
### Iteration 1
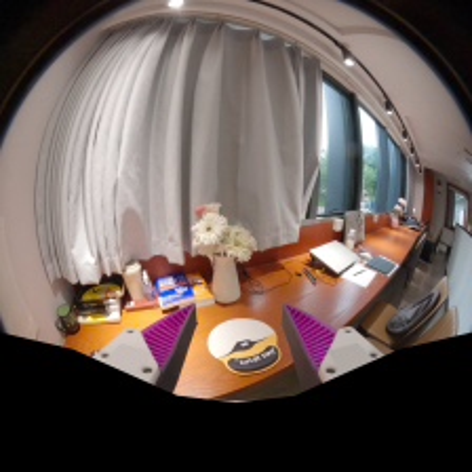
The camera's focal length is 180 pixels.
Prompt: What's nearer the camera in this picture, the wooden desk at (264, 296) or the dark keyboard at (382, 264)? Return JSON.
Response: {"estimate": "wooden desk"}

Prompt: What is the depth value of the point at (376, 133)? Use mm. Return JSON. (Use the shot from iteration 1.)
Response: {"estimate_mm": 1562}

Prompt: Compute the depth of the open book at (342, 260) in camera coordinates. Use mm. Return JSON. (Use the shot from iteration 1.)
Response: {"estimate_mm": 991}


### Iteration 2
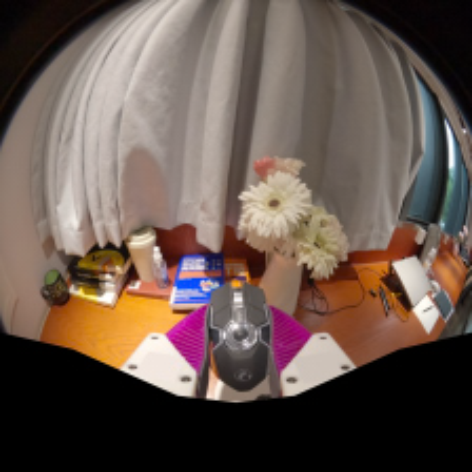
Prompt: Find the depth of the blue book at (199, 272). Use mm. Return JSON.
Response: {"estimate_mm": 535}

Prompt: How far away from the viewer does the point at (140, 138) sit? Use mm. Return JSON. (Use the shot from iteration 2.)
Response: {"estimate_mm": 299}

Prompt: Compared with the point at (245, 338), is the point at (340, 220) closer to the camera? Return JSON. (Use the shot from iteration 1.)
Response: {"estimate": false}

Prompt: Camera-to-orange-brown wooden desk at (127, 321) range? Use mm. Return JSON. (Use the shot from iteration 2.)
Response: {"estimate_mm": 400}

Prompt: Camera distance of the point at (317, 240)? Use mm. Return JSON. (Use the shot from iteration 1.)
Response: {"estimate_mm": 1260}

